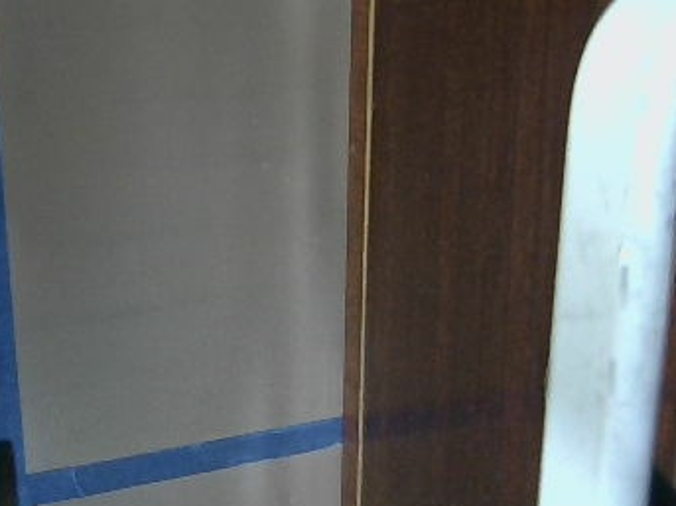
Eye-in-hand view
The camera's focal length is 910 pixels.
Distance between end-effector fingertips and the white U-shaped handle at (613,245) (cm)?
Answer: 7.0 cm
